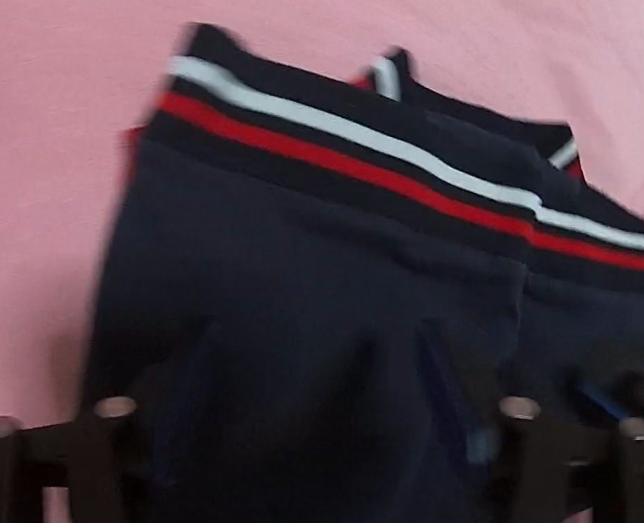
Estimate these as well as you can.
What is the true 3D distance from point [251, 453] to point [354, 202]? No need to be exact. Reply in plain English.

The real-world distance between point [251, 453] and point [354, 202] is approximately 11 cm.

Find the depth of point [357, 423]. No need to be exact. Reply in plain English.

Point [357, 423] has a depth from the camera of 16 cm.

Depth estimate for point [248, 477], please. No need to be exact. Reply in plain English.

Point [248, 477] is at a depth of 15 cm.

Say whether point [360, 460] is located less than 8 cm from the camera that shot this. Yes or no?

no

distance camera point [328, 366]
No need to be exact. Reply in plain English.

The depth of point [328, 366] is 16 cm.

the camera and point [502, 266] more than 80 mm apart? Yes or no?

yes

